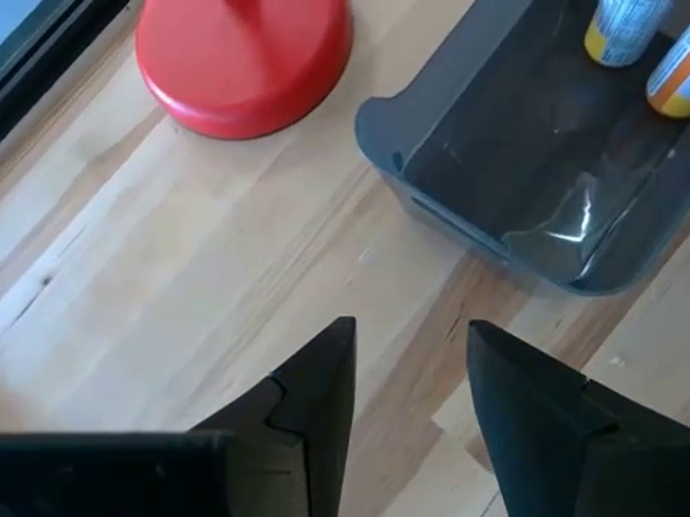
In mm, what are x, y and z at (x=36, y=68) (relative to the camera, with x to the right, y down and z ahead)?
(-222, -138, 351)

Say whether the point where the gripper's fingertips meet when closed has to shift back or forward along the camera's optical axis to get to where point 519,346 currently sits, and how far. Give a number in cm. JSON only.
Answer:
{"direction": "back", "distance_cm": 2.1}

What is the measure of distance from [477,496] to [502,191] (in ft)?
0.557

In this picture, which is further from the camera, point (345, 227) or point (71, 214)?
point (71, 214)

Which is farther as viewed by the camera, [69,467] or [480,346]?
[480,346]

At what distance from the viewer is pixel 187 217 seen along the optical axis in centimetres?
31.4

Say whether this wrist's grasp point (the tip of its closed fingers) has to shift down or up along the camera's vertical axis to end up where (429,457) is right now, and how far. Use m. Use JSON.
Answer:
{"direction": "down", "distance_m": 0.088}

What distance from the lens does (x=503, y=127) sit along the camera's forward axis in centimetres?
27.8

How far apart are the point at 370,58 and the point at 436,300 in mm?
167

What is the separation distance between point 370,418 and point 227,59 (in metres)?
0.237

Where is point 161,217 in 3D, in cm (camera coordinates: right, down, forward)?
(-12.1, -2.7, 31.8)

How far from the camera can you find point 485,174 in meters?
0.275

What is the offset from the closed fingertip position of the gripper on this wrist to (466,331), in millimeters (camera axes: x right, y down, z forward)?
(51, 21, 150)

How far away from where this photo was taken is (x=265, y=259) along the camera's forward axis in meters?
0.295

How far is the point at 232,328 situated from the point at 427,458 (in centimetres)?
13.8

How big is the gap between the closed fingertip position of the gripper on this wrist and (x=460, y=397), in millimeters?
161

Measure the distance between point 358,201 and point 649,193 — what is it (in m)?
0.168

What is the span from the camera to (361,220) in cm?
28.6

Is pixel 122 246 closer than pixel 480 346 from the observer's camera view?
No

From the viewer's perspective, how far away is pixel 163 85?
0.308 m

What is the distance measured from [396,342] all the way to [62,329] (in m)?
0.220

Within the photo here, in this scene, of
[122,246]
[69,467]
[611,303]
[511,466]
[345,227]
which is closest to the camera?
[69,467]

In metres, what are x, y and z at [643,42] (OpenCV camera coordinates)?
(0.169, -0.123, 0.251)

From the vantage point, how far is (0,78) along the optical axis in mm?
349

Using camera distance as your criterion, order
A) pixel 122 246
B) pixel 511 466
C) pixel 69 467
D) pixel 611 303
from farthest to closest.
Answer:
pixel 122 246
pixel 611 303
pixel 511 466
pixel 69 467

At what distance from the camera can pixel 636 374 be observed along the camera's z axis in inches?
9.20

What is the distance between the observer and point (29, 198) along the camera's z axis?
0.345 metres
